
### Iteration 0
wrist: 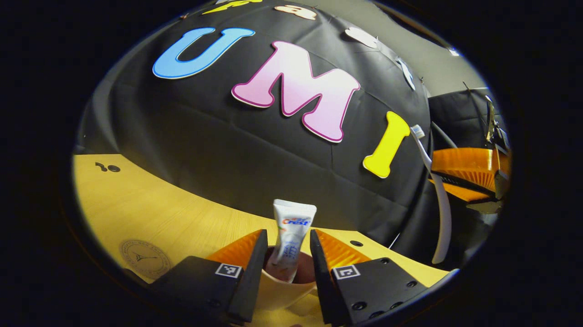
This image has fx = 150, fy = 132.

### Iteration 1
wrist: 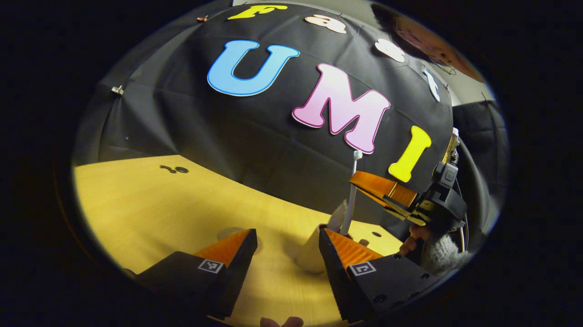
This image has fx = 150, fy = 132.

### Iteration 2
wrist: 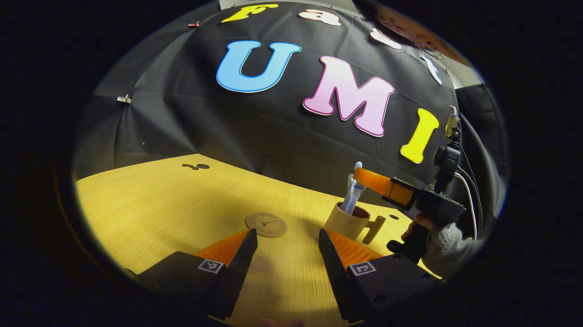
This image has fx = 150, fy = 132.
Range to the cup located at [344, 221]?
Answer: Roughly 25.1 cm
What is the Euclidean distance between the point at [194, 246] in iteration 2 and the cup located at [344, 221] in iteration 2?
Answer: Roughly 27.2 cm
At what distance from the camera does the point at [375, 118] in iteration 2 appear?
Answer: Roughly 48.8 cm
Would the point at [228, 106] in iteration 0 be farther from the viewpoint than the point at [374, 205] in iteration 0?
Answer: No
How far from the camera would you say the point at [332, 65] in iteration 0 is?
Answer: Roughly 37.2 cm
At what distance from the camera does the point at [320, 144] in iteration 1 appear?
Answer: Roughly 51.5 cm
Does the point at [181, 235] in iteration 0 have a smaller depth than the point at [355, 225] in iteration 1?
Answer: Yes
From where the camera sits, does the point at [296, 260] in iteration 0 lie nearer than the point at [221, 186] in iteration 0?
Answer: Yes
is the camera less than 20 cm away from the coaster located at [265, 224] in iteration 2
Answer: No
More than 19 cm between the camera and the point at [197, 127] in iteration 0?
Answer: Yes
